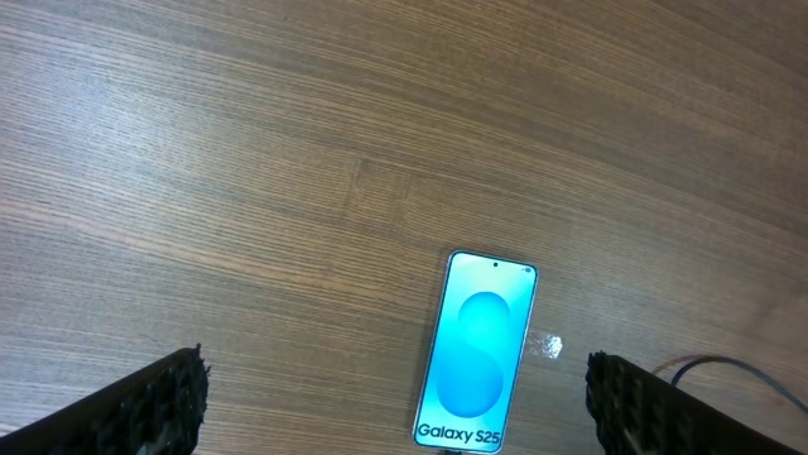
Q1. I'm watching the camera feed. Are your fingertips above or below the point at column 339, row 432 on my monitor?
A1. above

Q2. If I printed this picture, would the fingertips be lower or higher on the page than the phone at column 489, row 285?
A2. lower

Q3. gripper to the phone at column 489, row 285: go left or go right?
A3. right

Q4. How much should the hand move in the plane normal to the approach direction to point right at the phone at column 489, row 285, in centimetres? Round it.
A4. 6 to the right / 10 down

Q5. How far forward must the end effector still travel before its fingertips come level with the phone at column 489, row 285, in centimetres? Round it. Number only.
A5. 18

